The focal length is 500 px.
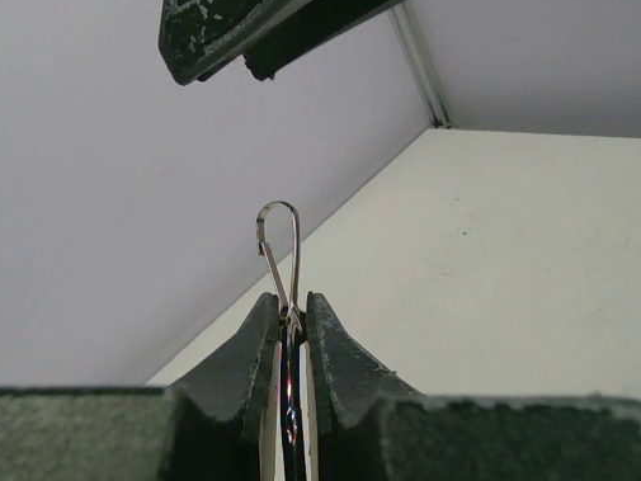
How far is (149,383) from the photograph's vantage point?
28.94 inches

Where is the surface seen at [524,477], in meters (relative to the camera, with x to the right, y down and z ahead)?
(0.013, 0.015, 0.032)

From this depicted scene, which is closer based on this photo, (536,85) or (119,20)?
(119,20)

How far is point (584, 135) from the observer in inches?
29.52

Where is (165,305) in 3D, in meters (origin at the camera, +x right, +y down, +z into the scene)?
(-0.237, 0.099, 0.751)

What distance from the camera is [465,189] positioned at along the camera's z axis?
0.73 meters

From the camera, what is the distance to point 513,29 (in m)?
0.74

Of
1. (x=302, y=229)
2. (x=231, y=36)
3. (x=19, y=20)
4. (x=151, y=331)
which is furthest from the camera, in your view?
(x=302, y=229)

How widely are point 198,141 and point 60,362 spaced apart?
372 mm

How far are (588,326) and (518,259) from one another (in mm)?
124

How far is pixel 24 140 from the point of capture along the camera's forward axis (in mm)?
600

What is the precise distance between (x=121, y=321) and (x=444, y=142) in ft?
1.97

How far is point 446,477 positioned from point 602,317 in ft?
1.68

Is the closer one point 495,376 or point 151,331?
point 495,376

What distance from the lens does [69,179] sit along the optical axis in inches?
25.12

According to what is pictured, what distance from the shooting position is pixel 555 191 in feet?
2.10

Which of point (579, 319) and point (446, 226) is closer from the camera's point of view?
point (579, 319)

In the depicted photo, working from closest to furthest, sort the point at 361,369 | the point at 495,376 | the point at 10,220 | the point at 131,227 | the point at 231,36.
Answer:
1. the point at 361,369
2. the point at 231,36
3. the point at 495,376
4. the point at 10,220
5. the point at 131,227

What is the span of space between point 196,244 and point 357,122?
352 mm

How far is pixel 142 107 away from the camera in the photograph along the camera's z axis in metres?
0.67

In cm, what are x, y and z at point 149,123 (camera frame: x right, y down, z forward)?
(-23.8, -16.2, 68.0)

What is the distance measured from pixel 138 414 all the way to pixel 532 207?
665 millimetres

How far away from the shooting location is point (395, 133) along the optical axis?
36.49 inches
